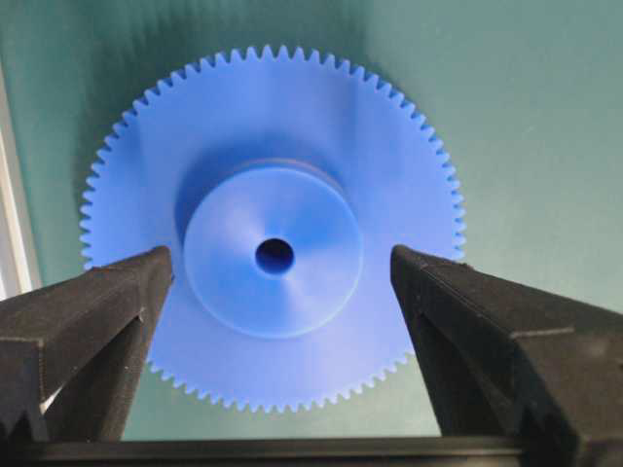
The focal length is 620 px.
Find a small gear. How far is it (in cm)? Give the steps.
Location: (273, 229)
Edge pixels: (177, 71), (375, 377)
Apparent size = sqrt((375 - 177)^2 + (377 - 71)^2) = 364 px
True size: about 12.2 cm
Distance = focal length * true size / apparent size = 620 * 12.2 / 364 = 20.8 cm
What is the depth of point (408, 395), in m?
0.235
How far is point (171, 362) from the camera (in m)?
0.213
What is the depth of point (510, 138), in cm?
20.7
